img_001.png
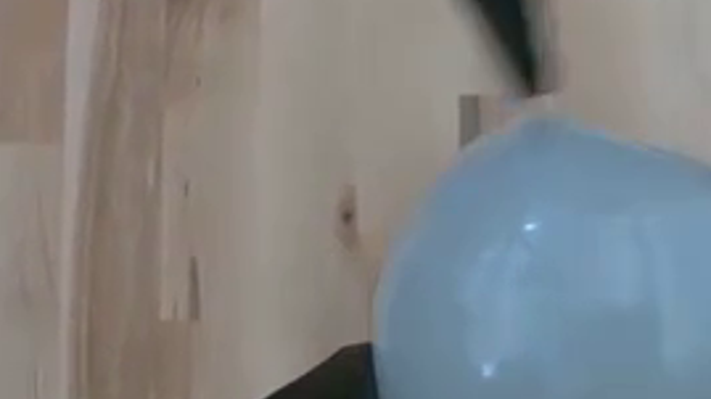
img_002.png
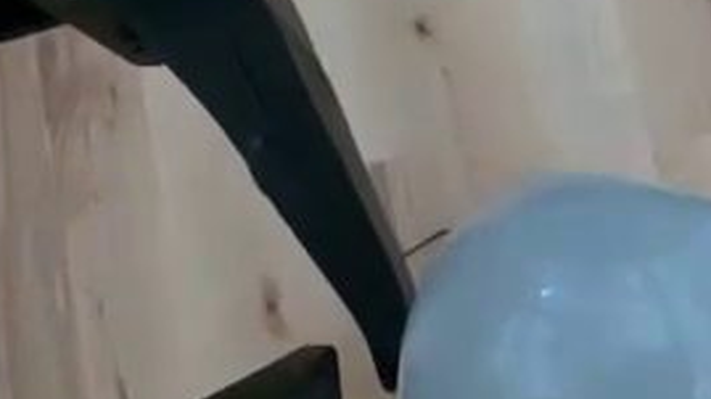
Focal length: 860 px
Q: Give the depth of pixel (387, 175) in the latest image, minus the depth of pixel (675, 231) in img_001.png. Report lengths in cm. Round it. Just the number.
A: 27
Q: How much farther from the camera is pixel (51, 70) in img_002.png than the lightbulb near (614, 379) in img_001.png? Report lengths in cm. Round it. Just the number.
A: 29
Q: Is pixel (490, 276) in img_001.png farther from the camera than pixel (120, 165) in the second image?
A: nope
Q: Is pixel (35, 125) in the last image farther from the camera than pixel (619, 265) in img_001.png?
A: yep
